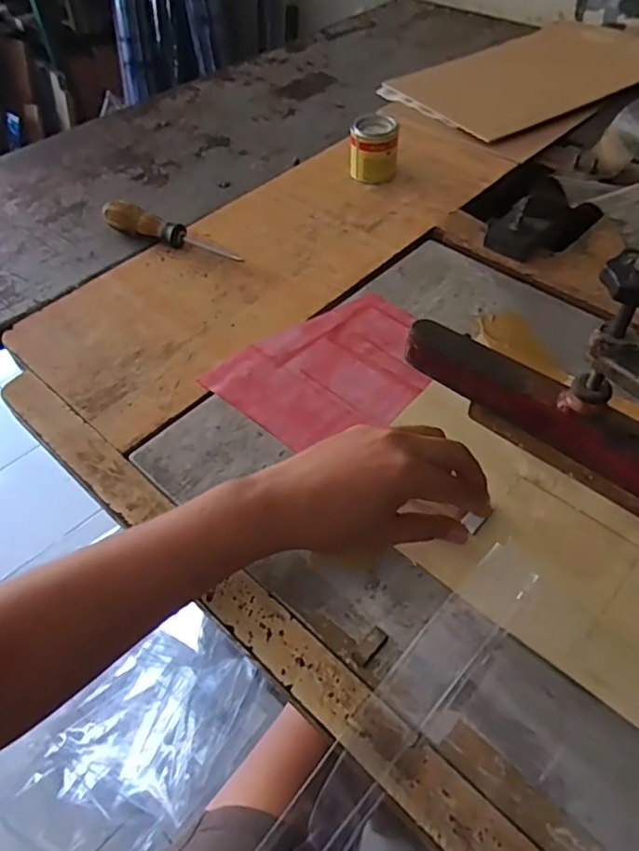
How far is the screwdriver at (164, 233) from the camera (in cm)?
63.5
